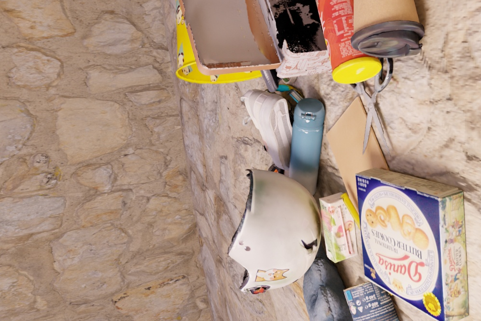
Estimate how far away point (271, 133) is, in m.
0.875
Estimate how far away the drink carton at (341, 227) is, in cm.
84.6
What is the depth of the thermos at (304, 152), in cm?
91.2
